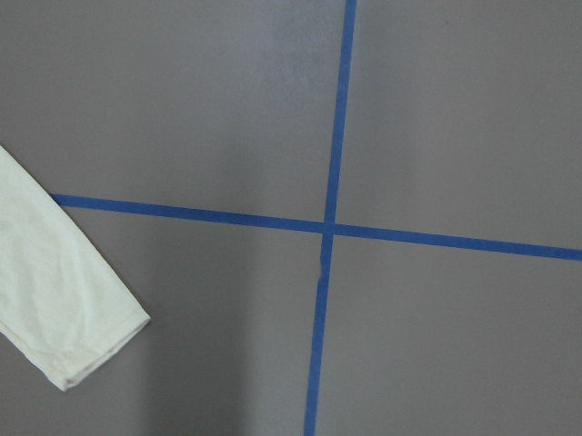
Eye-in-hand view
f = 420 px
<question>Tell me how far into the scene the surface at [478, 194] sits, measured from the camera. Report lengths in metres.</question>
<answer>0.382 metres.</answer>
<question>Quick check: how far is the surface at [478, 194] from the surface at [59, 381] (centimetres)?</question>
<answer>Close to 40.6 centimetres.</answer>
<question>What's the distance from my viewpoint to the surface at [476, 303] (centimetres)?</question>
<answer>It's 37.4 centimetres away.</answer>
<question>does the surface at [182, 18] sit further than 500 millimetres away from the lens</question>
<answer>Nope.</answer>
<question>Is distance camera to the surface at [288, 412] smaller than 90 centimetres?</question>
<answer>Yep.</answer>
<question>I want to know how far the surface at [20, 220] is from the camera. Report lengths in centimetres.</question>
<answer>Close to 37.4 centimetres.</answer>
